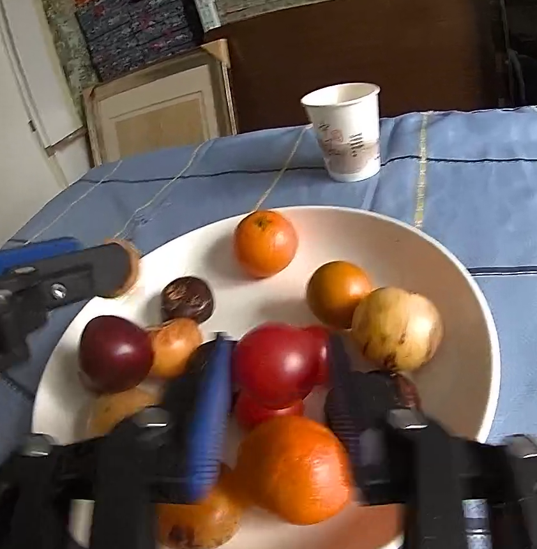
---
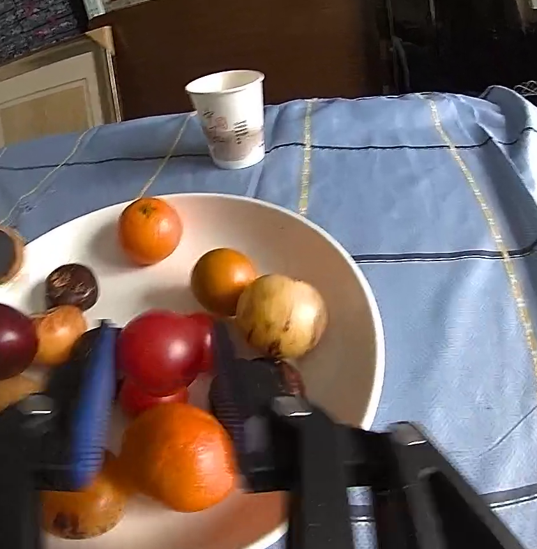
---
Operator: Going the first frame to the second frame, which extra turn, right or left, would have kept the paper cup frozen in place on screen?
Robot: left
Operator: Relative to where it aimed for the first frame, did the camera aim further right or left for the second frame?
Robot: right
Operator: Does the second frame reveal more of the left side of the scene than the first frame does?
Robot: no
